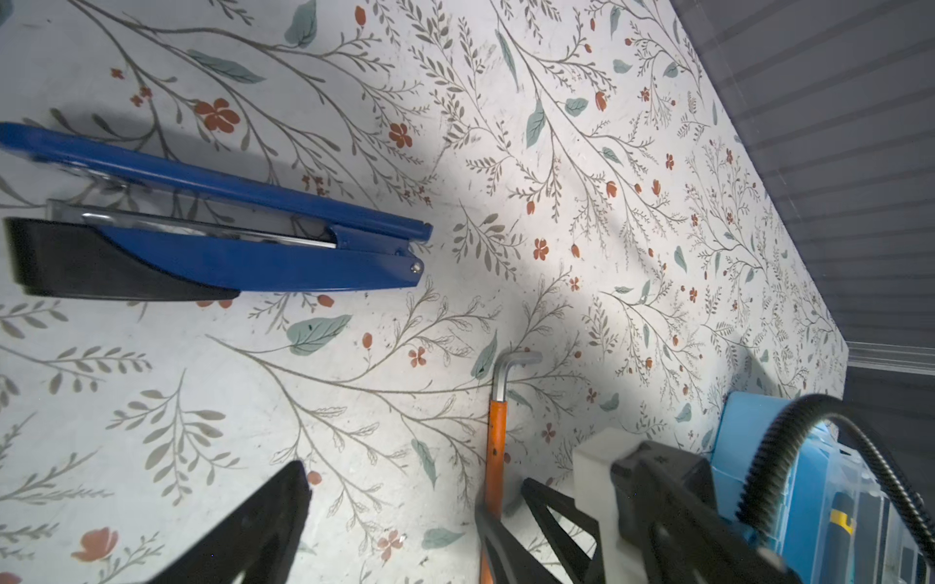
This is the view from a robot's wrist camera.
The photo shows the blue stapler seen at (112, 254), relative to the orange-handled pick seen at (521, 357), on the left.
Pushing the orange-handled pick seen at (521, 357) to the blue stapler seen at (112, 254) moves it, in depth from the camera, closer
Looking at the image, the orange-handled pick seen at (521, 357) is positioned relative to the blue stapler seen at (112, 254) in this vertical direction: down.
